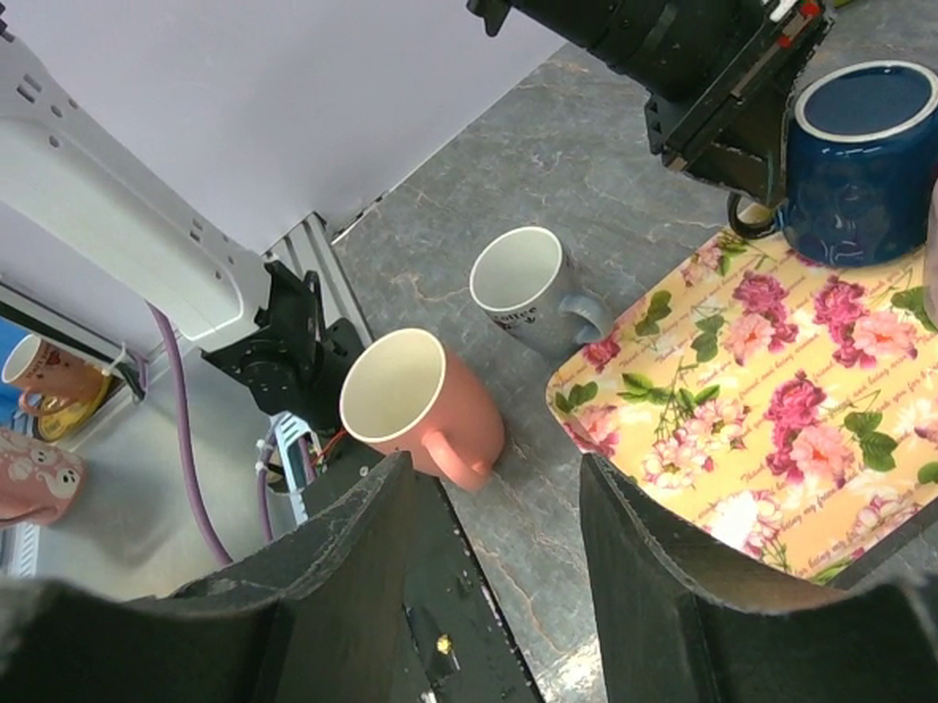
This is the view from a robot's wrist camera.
If the orange mug @ (442, 421) were turned to face the blue mug @ (868, 138), would it be facing to the right or left in the photo?
(A) left
(B) right
B
Suppose the blue mug @ (868, 138) gets towed away from the orange mug @ (442, 421). Which side of the blue mug @ (868, 138) is at the front, right or left?
(A) right
(B) left
A
Would the blue mug @ (868, 138) have a bigger row number than the orange mug @ (442, 421) in an image array where row 0 is the top?
(A) no
(B) yes
A
